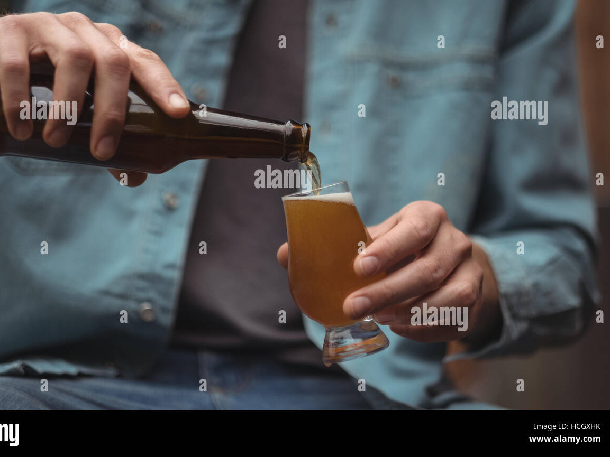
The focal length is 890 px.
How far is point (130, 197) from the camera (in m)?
0.751
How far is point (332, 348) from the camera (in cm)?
60.0
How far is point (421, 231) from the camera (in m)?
0.570
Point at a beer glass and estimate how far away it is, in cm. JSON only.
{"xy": [330, 268], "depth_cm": 58.7}
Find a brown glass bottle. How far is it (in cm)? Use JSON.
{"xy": [137, 134], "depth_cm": 56.1}
